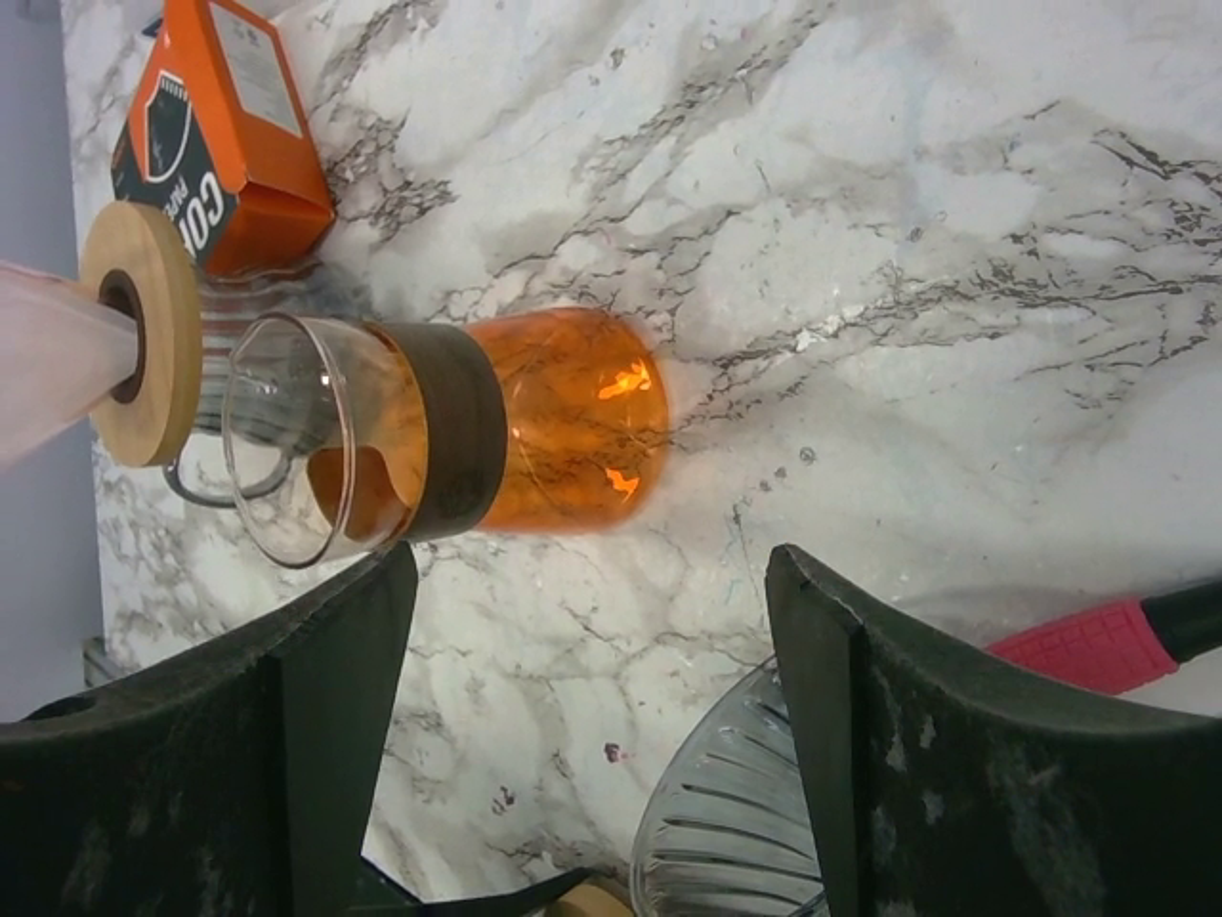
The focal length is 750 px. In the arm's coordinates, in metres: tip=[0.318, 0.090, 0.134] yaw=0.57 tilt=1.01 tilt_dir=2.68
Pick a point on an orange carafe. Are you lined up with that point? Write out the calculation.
Orange carafe: at (573, 430)
Going straight down, the gripper lands at: (838, 506)
Gap right in the picture ~ -0.072 m
Gap up in the picture ~ 0.025 m
Picture right, in the arm's axes = (cos(yaw), sin(yaw)) = (cos(0.57), sin(0.57)) = (0.842, 0.540)
Picture up, in the arm's axes = (-sin(yaw), cos(yaw)) = (-0.540, 0.842)
Move = gap right * picture right + gap up * picture up = -0.072 * (0.842, 0.540) + 0.025 * (-0.540, 0.842) = (-0.074, -0.018) m
Goal = tip + move = (0.318, 0.090) + (-0.074, -0.018) = (0.244, 0.072) m
Length of the move = sqrt((-0.074)**2 + (-0.018)**2) = 0.076 m
Lined up (within 0.02 m)? 0.076 >= 0.02, so no
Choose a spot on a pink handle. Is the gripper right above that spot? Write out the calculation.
Pink handle: at (1117, 640)
Going straight down, the gripper lands at: (838, 506)
Gap right in the picture ~ 0.079 m
Gap up in the picture ~ -0.027 m
Picture right, in the arm's axes = (cos(yaw), sin(yaw)) = (cos(0.57), sin(0.57)) = (0.842, 0.540)
Picture up, in the arm's axes = (-sin(yaw), cos(yaw)) = (-0.540, 0.842)
Move = gap right * picture right + gap up * picture up = 0.079 * (0.842, 0.540) + (-0.027) * (-0.540, 0.842) = (0.081, 0.020) m
Goal = tip + move = (0.318, 0.090) + (0.081, 0.020) = (0.399, 0.110) m
Length of the move = sqrt(0.081**2 + 0.020**2) = 0.083 m
Lined up (within 0.02 m)? 0.083 >= 0.02, so no
